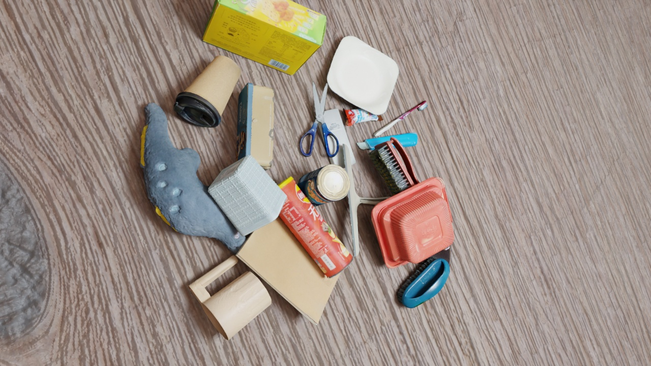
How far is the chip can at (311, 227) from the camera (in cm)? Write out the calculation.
Edges: (278, 185), (343, 269)
Actual span across the line of sight: about 21.7 cm
Span in pixels = sqrt((343 - 278)^2 + (269 - 185)^2) = 106 px
Focal length: about 470 px
Depth = focal length * actual span / span in pixels = 470 * 21.7 / 106 = 96.2 cm
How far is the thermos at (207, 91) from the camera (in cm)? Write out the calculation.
Edges: (221, 55), (192, 124)
Actual span across the line of sight: about 14.7 cm
Span in pixels = sqrt((221 - 192)^2 + (124 - 55)^2) = 75 px
Depth = focal length * actual span / span in pixels = 470 * 14.7 / 75 = 92.1 cm
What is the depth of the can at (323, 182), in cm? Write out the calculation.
Edges: (304, 193), (348, 175)
Actual span across the line of sight: about 9.9 cm
Span in pixels = sqrt((348 - 304)^2 + (193 - 175)^2) = 48 px
Depth = focal length * actual span / span in pixels = 470 * 9.9 / 48 = 96.9 cm
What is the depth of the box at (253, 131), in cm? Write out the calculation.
Edges: (264, 86), (262, 167)
Actual span across the line of sight: about 16.2 cm
Span in pixels = sqrt((264 - 262)^2 + (167 - 86)^2) = 81 px
Depth = focal length * actual span / span in pixels = 470 * 16.2 / 81 = 94.0 cm
